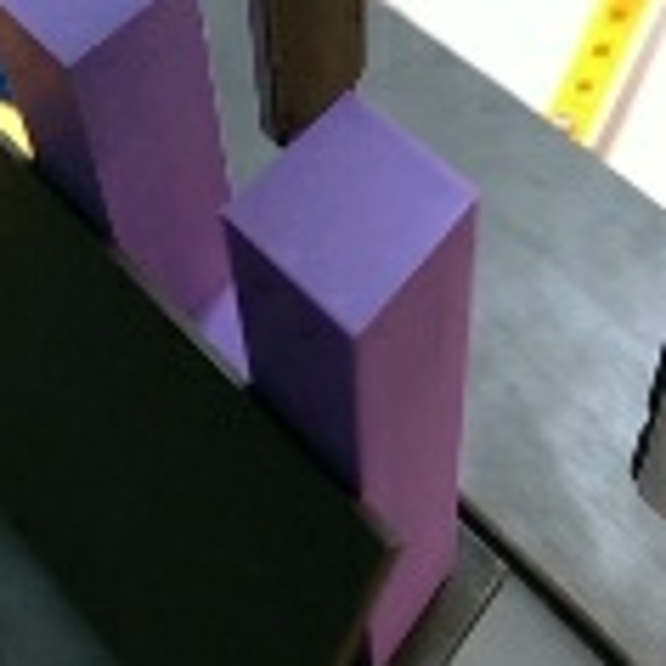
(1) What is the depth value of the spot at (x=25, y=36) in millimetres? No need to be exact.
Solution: 172 millimetres.
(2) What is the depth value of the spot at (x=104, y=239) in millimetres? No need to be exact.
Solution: 187 millimetres.
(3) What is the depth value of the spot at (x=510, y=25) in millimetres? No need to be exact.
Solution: 698 millimetres.
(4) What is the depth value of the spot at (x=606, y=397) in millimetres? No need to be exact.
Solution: 414 millimetres.
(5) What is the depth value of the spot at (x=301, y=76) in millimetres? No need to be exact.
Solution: 155 millimetres.
